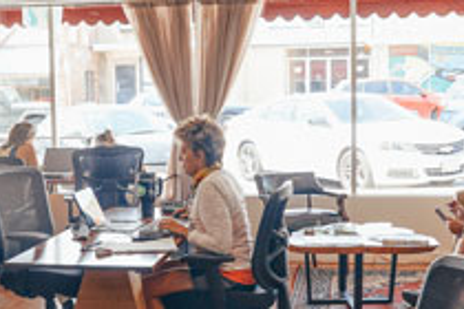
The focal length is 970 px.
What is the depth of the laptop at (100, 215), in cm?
421.1
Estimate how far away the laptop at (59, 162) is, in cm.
734.8
